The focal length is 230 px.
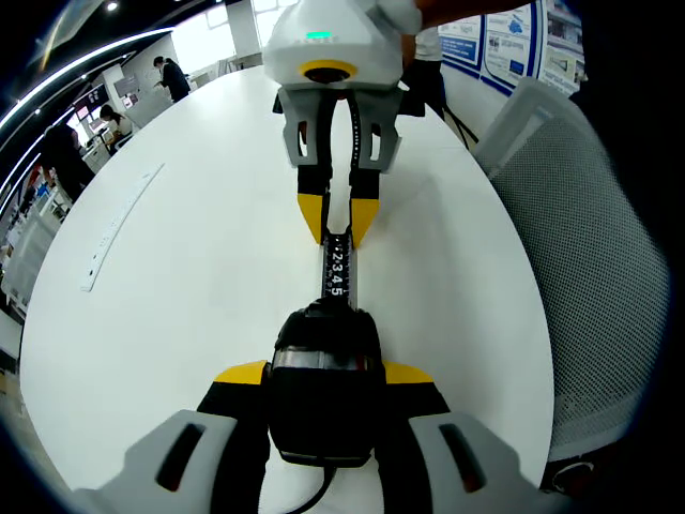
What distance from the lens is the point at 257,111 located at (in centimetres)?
42.1

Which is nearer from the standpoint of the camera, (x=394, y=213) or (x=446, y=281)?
(x=446, y=281)

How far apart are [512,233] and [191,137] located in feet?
2.064

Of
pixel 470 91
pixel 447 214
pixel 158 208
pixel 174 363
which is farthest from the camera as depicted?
pixel 470 91

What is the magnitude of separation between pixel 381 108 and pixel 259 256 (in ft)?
0.519

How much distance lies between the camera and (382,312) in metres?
0.165

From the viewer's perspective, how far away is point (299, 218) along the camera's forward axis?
21.9 cm

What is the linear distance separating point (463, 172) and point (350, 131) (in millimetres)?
188

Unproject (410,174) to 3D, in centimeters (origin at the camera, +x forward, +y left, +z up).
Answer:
(25.4, -9.6, 10.8)

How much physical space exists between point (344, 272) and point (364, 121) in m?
0.115

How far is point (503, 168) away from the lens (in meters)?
0.255

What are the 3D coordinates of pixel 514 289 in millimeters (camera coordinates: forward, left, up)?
(164, -174, -27)

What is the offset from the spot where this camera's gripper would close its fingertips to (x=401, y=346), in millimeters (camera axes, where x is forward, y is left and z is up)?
(34, -46, -3)

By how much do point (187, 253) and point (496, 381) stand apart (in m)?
0.312

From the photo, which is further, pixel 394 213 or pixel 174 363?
pixel 394 213

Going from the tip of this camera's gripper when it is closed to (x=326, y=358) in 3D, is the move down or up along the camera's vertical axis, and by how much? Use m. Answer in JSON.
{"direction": "up", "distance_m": 0.023}

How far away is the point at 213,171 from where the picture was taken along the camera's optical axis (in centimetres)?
28.7

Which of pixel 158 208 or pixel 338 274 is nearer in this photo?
pixel 338 274

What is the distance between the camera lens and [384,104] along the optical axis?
0.124 m

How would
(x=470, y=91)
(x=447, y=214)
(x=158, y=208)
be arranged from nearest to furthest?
(x=447, y=214) < (x=158, y=208) < (x=470, y=91)

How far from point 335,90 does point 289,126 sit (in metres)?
0.044

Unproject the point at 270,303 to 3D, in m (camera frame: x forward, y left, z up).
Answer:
(0.173, 0.050, -0.034)

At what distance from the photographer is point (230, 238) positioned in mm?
212

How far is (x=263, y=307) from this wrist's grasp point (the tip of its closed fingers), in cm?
8.3

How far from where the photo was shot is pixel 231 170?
281 millimetres

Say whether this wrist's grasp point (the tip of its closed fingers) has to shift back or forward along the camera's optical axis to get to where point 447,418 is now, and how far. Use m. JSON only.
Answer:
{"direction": "back", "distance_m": 0.064}

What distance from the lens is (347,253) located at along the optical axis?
0.185m
